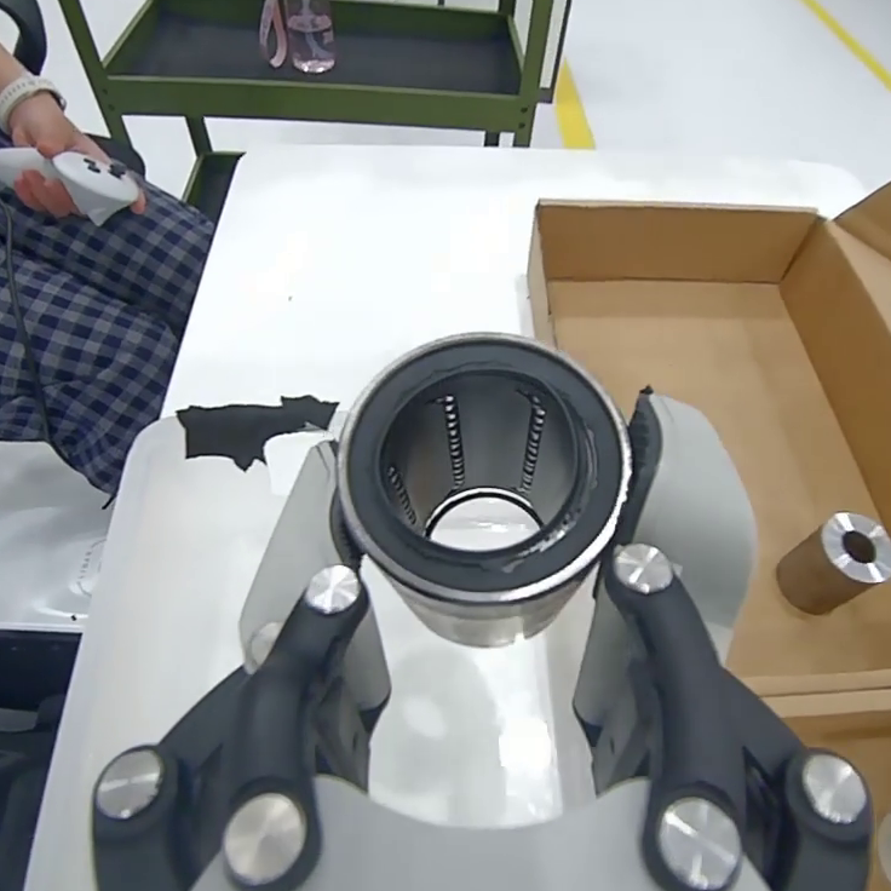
The z-distance from the camera to the metal cylinder at (848,557) is 11 inches.
